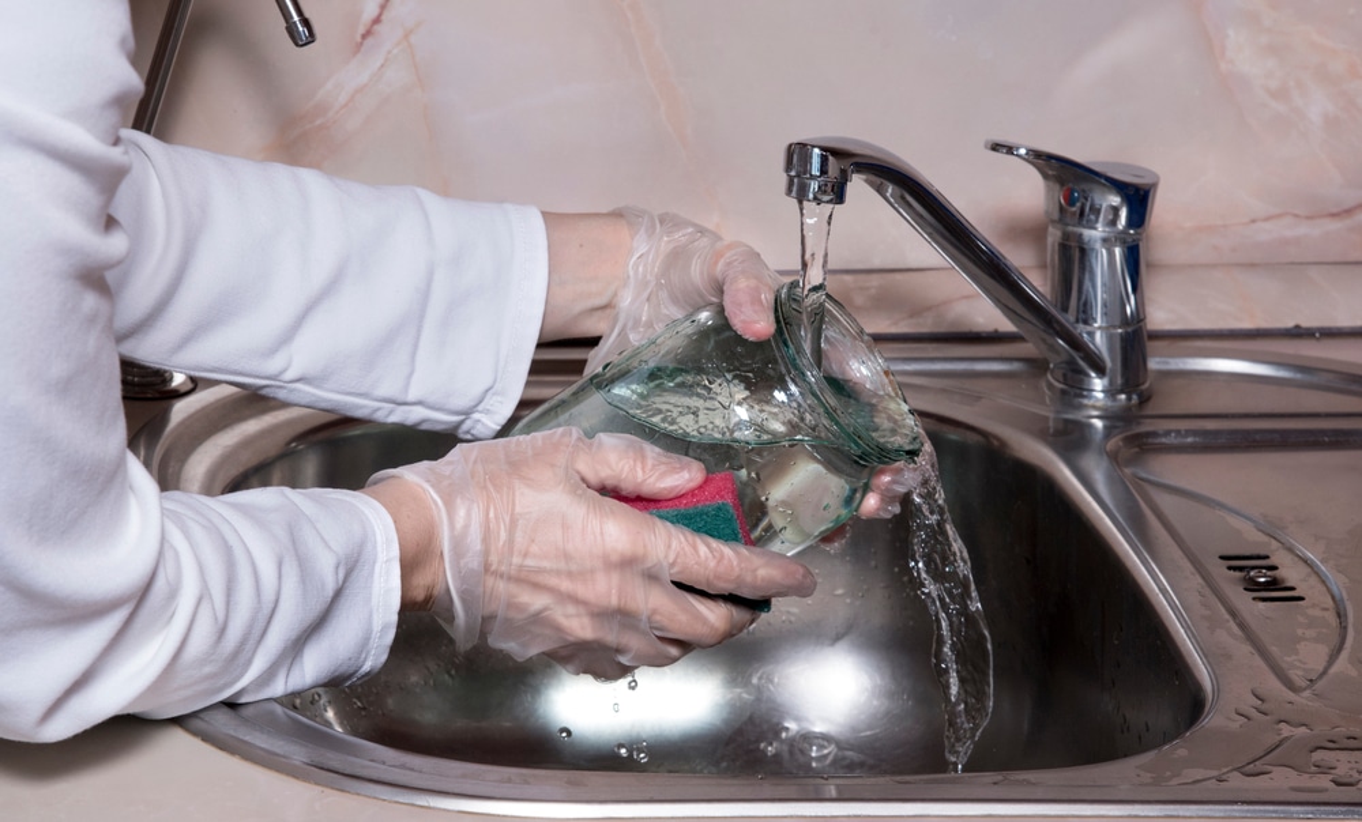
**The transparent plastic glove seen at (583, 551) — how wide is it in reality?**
The transparent plastic glove seen at (583, 551): about 0.102 metres.

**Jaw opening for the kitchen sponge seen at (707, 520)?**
Maybe 0.063 metres.

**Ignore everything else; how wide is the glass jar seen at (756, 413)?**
Something like 0.115 metres.

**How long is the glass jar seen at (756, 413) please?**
Estimated 0.170 metres.

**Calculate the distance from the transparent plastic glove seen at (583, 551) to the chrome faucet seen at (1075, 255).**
About 0.360 metres apart.

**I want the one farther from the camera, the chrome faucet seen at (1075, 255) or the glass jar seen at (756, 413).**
the chrome faucet

